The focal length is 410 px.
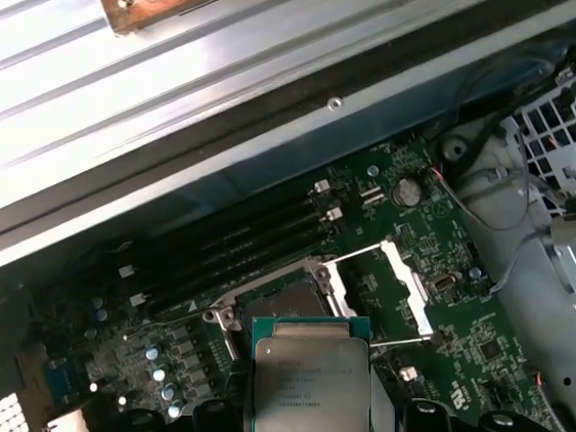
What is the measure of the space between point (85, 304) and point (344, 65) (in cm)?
24.5

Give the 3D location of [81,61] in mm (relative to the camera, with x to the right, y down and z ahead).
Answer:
(-166, -124, 323)

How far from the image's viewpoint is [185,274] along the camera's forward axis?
28.3cm

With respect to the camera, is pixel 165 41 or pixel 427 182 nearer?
pixel 427 182

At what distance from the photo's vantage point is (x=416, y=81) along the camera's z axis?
141mm

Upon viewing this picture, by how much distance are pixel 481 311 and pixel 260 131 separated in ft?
0.734

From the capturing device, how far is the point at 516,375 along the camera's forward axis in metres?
0.277

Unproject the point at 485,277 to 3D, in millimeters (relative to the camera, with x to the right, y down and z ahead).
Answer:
(138, 43, 281)

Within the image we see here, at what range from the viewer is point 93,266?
0.933ft

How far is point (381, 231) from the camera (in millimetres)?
286

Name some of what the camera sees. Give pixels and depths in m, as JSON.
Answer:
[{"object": "cpu", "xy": [312, 378], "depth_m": 0.147}]

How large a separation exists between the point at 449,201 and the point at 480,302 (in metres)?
0.074

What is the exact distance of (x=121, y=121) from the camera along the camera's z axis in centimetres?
31.9

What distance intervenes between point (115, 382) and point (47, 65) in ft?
0.829

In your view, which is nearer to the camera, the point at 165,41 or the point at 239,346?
the point at 239,346

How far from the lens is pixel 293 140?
0.144 meters

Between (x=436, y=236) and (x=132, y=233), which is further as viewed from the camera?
(x=436, y=236)

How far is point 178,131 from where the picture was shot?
139mm
